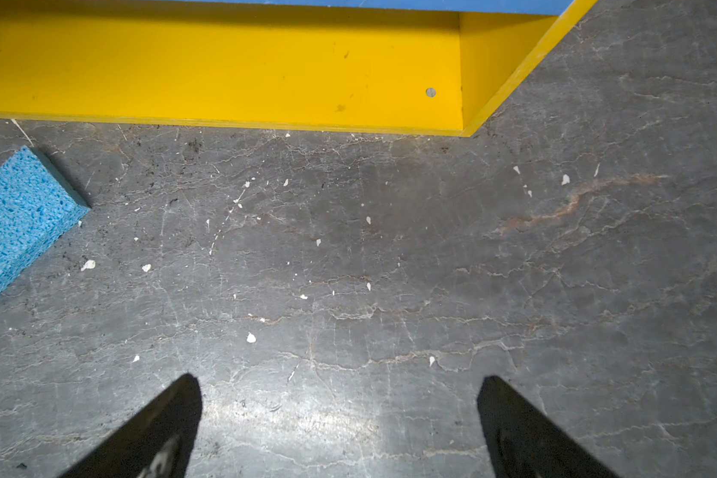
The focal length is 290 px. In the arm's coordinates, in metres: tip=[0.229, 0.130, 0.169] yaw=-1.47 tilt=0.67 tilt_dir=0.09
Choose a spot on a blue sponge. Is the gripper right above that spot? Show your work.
Blue sponge: pixel (16, 213)
Where the gripper would land: (344, 326)
Offset right in the image ≈ -0.283 m
Offset up in the image ≈ 0.086 m
Image right, in the arm's axes = (cos(yaw), sin(yaw)) = (cos(-1.47), sin(-1.47)) = (0.101, -0.995)
Image up, in the arm's axes = (-sin(yaw), cos(yaw)) = (0.995, 0.101)
Move = offset right · image right + offset up · image up = -0.283 · (0.101, -0.995) + 0.086 · (0.995, 0.101) = (0.057, 0.290) m
Target = tip + move = (0.229, 0.130) + (0.057, 0.290) = (0.286, 0.420) m
Distance to move = √(0.057² + 0.290²) = 0.296 m
Lined up (within 0.02 m)? 0.296 ≥ 0.02, so no
